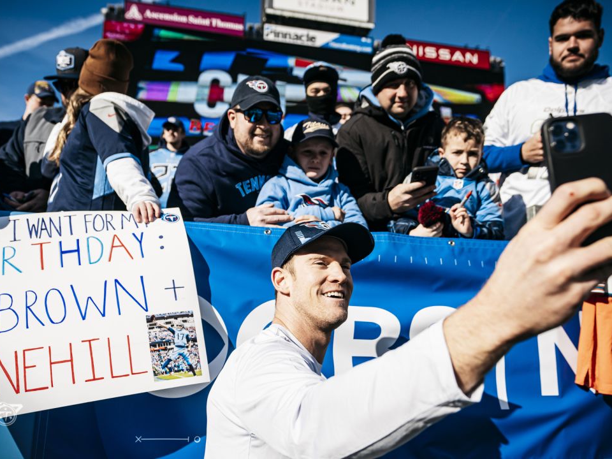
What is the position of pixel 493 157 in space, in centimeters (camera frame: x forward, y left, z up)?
(386, -140, 53)

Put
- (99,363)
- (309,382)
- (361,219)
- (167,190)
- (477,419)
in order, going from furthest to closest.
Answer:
(167,190) → (361,219) → (477,419) → (99,363) → (309,382)

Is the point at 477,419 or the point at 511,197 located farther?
the point at 511,197

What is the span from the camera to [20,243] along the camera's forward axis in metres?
2.53

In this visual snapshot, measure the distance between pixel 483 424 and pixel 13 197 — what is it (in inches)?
136

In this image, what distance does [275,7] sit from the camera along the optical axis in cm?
2923

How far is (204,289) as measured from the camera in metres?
2.76

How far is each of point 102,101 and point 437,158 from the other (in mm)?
2401

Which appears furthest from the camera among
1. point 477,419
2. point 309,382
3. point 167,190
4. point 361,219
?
point 167,190

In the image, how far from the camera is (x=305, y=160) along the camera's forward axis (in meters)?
3.61

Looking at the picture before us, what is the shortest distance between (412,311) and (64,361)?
1.87 metres

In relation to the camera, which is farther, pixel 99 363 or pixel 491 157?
pixel 491 157

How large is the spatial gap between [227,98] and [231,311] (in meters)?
20.1

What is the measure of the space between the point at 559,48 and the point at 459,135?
104 centimetres

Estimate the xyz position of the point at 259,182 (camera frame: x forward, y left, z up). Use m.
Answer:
(3.56, 0.33, 0.33)

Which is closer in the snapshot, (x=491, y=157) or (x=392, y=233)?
(x=392, y=233)

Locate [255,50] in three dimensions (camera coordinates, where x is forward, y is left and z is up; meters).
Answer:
(23.09, 2.28, 8.12)

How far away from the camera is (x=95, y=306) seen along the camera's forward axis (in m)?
2.47

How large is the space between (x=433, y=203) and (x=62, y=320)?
244cm

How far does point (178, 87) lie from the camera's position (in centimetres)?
2139

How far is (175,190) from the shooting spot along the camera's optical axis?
11.3ft

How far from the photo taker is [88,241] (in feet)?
8.63

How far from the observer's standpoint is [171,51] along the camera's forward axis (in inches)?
869
